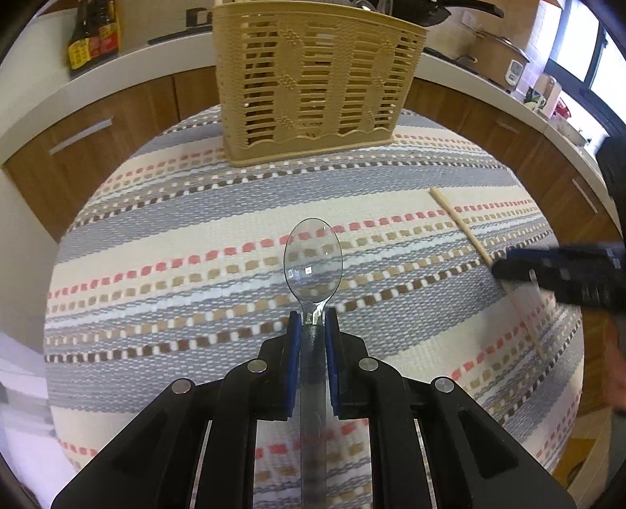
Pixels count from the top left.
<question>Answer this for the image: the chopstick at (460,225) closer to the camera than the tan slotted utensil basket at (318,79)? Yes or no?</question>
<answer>no</answer>
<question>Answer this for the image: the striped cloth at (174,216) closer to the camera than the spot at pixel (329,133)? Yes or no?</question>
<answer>yes</answer>
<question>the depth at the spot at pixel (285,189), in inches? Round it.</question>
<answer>I'd estimate 8 in.</answer>
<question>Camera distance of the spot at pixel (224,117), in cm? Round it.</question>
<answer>That's 17 cm.</answer>
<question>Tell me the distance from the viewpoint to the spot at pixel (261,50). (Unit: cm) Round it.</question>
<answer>The depth is 12 cm.</answer>
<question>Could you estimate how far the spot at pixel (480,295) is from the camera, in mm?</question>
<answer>Its depth is about 160 mm.</answer>
